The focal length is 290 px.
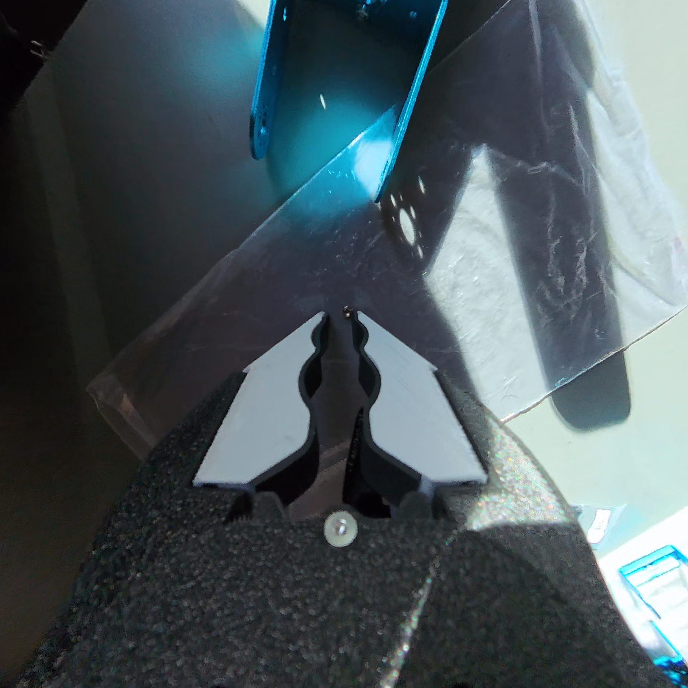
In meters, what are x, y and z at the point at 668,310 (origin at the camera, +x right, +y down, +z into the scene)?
(0.182, -0.019, 0.162)

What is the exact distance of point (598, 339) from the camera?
16.7 cm

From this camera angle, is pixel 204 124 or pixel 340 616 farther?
pixel 204 124

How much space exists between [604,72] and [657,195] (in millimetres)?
63

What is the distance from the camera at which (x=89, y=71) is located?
0.118 metres

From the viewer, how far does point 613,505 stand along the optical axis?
0.209m

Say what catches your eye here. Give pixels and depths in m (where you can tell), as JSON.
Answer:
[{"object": "bag", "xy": [484, 279], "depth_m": 0.153}, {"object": "bracket", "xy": [268, 93], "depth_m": 0.112}, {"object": "tiny dark screw", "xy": [347, 311]}]

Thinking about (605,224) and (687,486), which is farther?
(687,486)

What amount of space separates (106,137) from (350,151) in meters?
0.107

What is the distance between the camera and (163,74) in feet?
0.392

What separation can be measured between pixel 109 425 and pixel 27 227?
0.109 meters

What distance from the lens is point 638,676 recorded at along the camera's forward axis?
0.130 ft

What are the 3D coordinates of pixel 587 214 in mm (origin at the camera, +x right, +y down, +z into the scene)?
(122, -65, 145)

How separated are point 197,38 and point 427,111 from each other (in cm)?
9.9

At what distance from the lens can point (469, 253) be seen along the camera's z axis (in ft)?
0.488

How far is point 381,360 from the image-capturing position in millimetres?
100

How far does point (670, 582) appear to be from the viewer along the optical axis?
23.4cm
